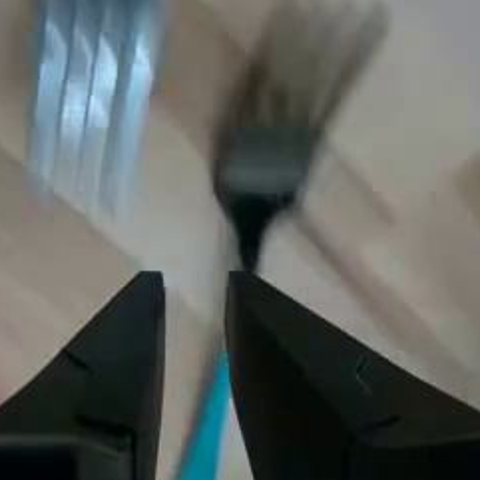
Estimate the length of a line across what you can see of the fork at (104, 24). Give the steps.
Actual size ≈ 2.7 cm
Edge pixels: (43, 17), (160, 31)
Size in pixels = √((160 − 43)² + (31 − 17)²) = 118 px
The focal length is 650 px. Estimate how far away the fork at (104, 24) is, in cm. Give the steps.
Distance = focal length × actual size / size in pixels = 650 × 2.7 / 118 = 14.9 cm
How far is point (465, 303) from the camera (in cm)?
18.3
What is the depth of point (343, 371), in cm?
7.2
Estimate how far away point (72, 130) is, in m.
0.16
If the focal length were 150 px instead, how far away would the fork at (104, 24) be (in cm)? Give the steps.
Distance = focal length × actual size / size in pixels = 150 × 2.7 / 118 = 3.4 cm
